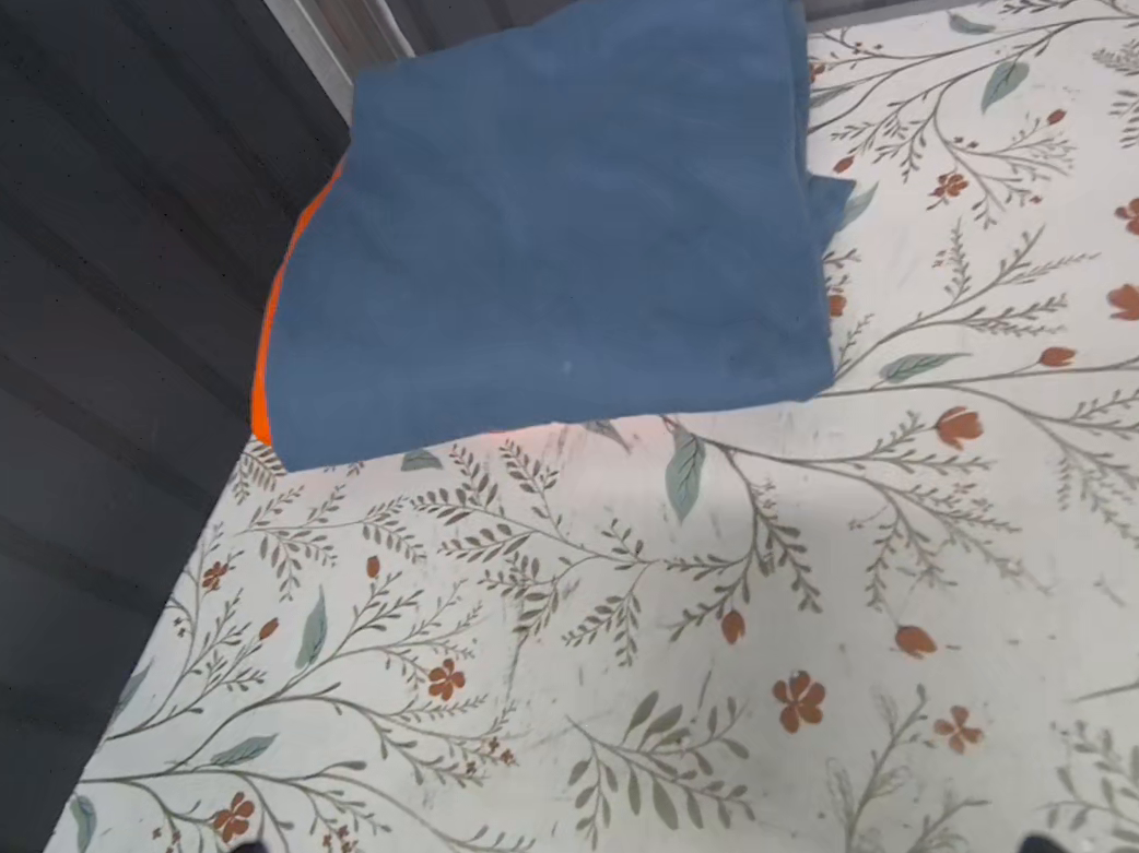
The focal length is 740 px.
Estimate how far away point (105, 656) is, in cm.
35.7
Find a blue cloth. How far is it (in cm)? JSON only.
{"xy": [562, 245], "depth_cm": 29.5}
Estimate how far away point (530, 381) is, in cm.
27.4
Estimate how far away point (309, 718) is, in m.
0.281
